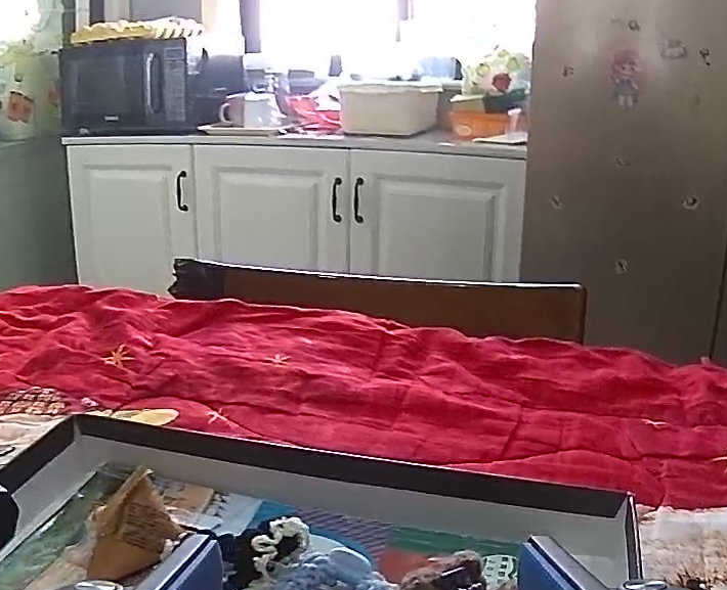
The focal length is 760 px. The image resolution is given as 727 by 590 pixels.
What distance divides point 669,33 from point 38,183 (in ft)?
6.083

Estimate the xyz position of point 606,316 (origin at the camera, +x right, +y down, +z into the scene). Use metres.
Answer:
(0.468, 0.036, 1.420)

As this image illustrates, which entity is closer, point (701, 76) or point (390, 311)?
point (390, 311)

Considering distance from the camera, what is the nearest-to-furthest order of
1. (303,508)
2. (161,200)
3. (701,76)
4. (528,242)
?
(303,508) → (701,76) → (528,242) → (161,200)

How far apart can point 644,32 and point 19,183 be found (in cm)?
179.4

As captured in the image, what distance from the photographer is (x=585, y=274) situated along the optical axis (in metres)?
1.416

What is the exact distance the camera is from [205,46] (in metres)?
2.032

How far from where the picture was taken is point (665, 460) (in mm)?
450

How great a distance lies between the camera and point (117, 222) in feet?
7.090

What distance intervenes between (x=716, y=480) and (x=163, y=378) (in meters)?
0.397

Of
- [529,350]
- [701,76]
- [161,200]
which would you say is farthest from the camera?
[161,200]

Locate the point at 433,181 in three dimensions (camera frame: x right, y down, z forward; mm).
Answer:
(168, -276, 1832)

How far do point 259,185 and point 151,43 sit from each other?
0.519 m

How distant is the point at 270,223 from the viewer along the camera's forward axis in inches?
78.52

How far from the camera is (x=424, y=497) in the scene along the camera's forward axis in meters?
0.381

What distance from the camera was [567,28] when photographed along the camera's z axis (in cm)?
129.4

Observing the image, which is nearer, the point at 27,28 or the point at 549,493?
the point at 549,493

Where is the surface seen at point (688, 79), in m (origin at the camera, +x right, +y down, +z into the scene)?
(0.579, -0.399, 1.250)

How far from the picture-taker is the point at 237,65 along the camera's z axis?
7.184 feet

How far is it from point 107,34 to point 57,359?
1.737 m

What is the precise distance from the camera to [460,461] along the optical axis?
17.92 inches

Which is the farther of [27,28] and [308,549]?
[27,28]

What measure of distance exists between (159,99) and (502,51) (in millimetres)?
933
